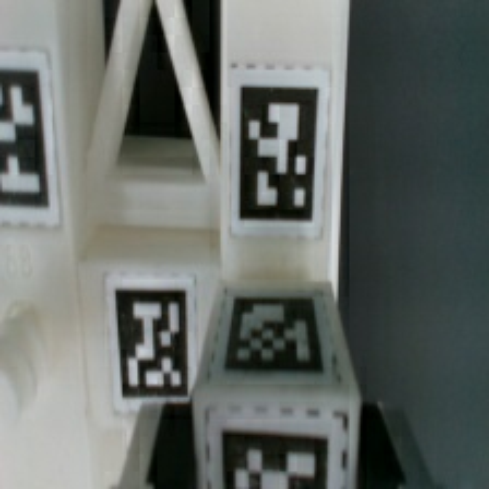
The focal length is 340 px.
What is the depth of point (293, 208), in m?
0.10
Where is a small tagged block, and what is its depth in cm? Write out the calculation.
Location: (151, 319)
Edge pixels: (112, 342), (193, 342)
Size in pixels = 193 - 112 = 81 px
Actual size ≈ 2.4 cm
Depth = focal length · actual size / size in pixels = 340 · 2.4 / 81 = 10.1 cm
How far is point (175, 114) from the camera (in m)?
0.14
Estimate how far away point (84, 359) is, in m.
0.10
